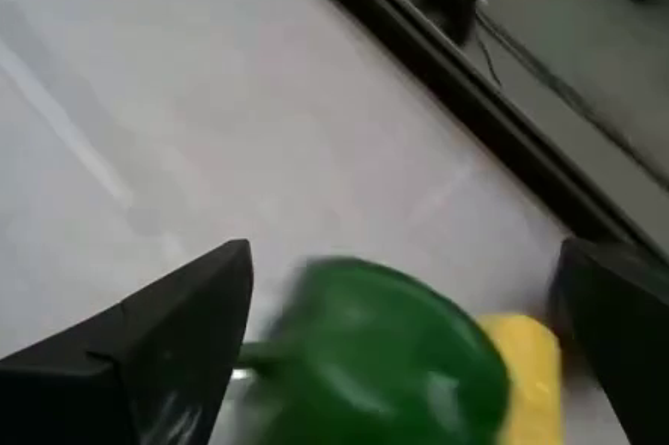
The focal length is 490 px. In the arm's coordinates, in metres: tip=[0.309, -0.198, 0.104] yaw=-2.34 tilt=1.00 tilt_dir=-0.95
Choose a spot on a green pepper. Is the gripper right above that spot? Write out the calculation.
Green pepper: pixel (385, 349)
Going straight down, the gripper lands at: (357, 319)
Gap right in the image ~ 0.008 m
Gap up in the image ~ -0.007 m
Image right, in the arm's axes = (cos(yaw), sin(yaw)) = (cos(-2.34), sin(-2.34)) = (-0.696, -0.718)
Image up, in the arm's axes = (-sin(yaw), cos(yaw)) = (0.718, -0.696)
Move = gap right * image right + gap up * image up = 0.008 * (-0.696, -0.718) + (-0.007) * (0.718, -0.696) = (-0.011, -0.001) m
Target = tip + move = (0.309, -0.198) + (-0.011, -0.001) = (0.298, -0.199) m
Length of the move = sqrt((-0.011)**2 + (-0.001)**2) = 0.011 m
Lined up (within 0.02 m)? 0.011 < 0.02, so yes
